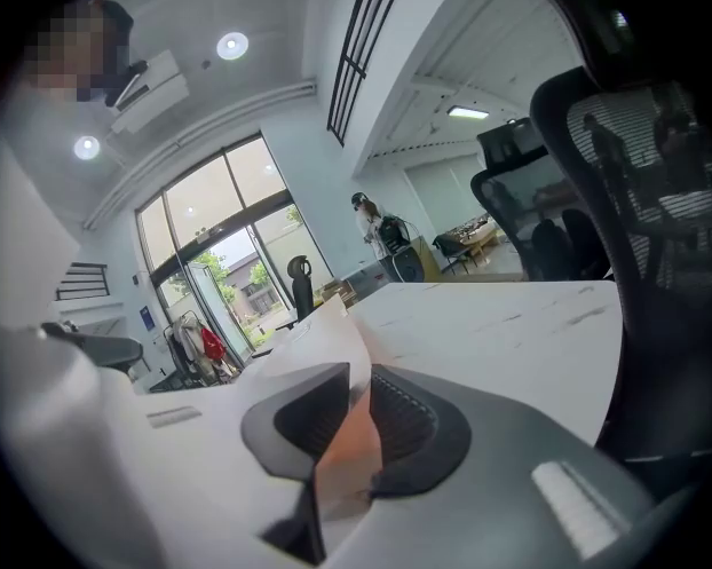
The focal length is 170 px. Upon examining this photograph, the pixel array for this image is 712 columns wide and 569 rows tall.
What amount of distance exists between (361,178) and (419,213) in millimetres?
1339

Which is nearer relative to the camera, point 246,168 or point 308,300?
point 308,300

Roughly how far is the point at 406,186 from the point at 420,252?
1385 mm

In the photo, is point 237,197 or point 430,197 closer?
point 237,197

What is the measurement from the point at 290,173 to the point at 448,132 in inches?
133.34

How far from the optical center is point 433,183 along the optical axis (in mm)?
3313

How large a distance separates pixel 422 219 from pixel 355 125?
210.7 cm

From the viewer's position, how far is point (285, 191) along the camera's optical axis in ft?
9.319

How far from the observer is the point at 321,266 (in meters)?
3.117

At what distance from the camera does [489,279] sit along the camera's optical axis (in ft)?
6.589

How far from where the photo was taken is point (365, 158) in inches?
94.91

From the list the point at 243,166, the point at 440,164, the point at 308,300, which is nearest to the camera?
the point at 308,300

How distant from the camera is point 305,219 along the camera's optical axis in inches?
110.86

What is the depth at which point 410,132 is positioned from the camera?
2.356 metres

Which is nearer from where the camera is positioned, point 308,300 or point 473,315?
point 473,315

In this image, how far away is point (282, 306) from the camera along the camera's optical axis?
10.414 ft

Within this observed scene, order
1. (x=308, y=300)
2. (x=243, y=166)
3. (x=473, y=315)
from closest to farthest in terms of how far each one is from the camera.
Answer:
(x=473, y=315) → (x=308, y=300) → (x=243, y=166)

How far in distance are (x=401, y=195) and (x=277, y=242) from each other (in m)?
2.516

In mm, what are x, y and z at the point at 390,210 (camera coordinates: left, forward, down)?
(-653, 3047, -1401)

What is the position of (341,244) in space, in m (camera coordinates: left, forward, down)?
(0.249, 2.936, -0.694)

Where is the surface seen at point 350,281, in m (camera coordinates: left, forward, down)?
(0.080, 2.679, -0.053)

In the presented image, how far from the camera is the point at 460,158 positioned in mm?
3433

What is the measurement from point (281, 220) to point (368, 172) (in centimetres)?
186.7
